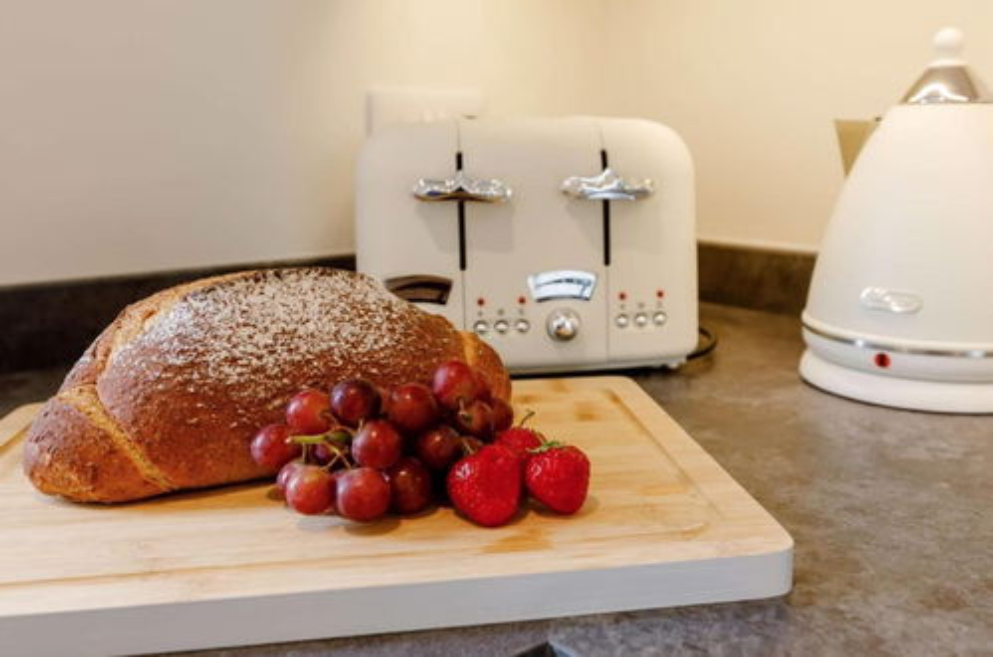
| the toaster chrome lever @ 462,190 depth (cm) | 97.5 |
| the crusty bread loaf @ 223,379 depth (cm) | 77.5 |
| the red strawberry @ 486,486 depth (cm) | 70.6 |
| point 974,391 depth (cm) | 92.8 |
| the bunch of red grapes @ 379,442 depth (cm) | 71.8 |
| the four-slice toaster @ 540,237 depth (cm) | 100.5 |
